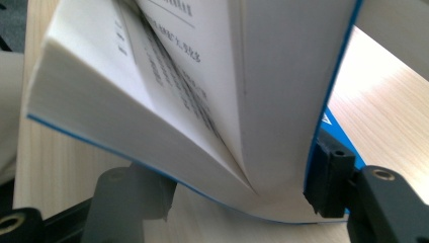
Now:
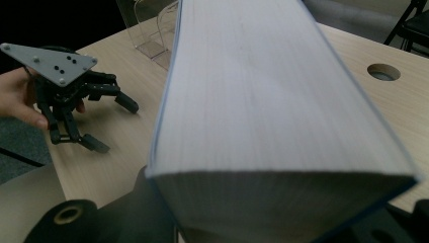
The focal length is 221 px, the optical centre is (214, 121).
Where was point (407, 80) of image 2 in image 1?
out of view
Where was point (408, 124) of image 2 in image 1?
out of view
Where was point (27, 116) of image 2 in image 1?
out of view
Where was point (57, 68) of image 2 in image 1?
out of view
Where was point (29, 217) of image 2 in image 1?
out of view
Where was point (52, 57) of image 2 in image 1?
out of view
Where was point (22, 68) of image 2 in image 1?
out of view
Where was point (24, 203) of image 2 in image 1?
out of view
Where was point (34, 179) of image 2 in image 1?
out of view
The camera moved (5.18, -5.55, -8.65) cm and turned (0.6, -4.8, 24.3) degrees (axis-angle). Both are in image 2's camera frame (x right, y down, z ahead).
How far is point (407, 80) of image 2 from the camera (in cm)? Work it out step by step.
In image 1: out of view, so can't triangulate
Estimated depth ≈ 36.6 cm
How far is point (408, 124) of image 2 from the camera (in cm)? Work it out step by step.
In image 1: out of view, so can't triangulate
Estimated depth ≈ 31.0 cm
